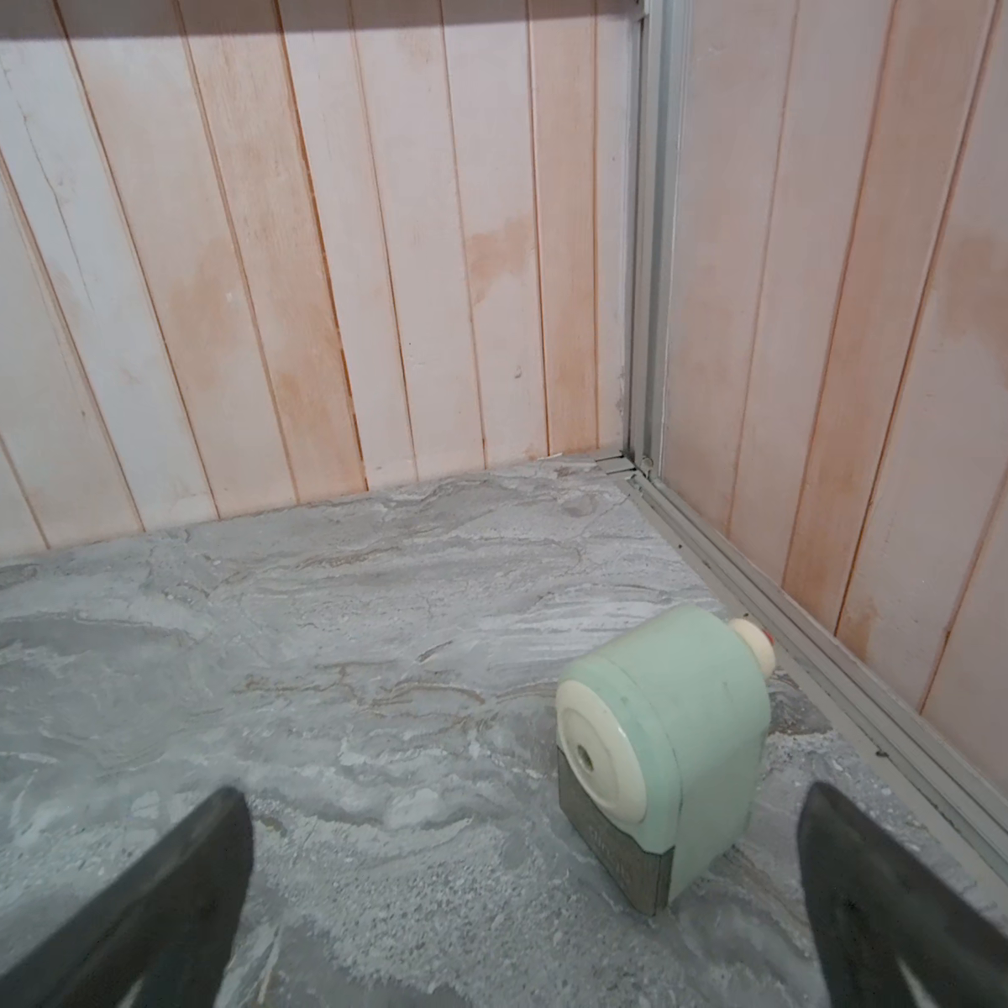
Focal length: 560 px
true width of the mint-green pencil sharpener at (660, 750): 76 millimeters
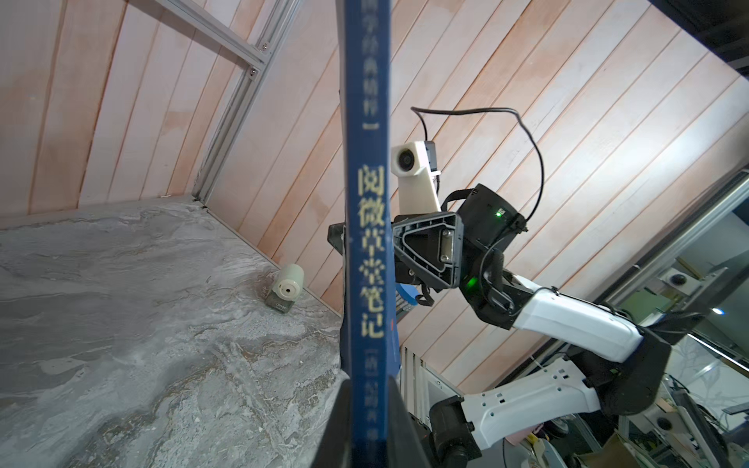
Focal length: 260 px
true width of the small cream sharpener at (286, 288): 59 millimeters
